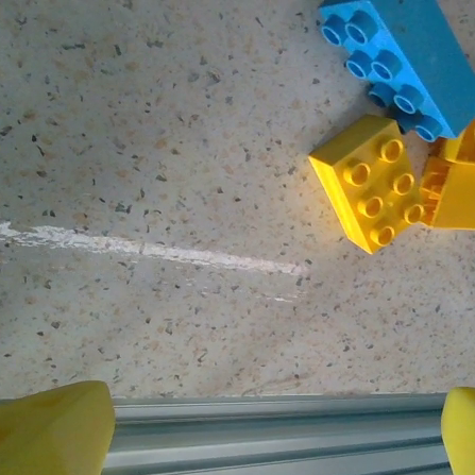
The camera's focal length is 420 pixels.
If you pull the yellow lego at <363, 170> toward the centre of the photo, on which side of it are you, left or right?
=> Left.
If this photo were rotated 180 degrees, would the yellow lego at <363, 170> end up left of centre?
=> Yes.
Tapping the blue lego at <402, 45> on its left edge sends it which way, away from the centre or toward the centre of the image?
=> Away from the centre.
